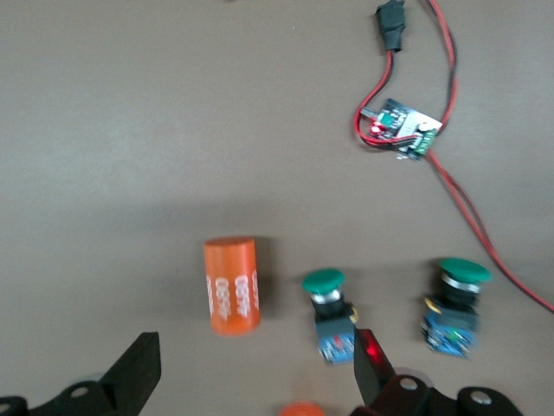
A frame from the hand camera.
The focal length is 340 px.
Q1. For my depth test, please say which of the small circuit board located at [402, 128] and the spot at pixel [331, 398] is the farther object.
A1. The spot at pixel [331, 398]

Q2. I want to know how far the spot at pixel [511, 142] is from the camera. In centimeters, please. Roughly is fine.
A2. 28 cm

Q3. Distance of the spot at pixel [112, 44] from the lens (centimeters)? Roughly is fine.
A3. 31 cm

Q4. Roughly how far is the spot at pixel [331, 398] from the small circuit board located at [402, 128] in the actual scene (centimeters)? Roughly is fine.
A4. 27 cm

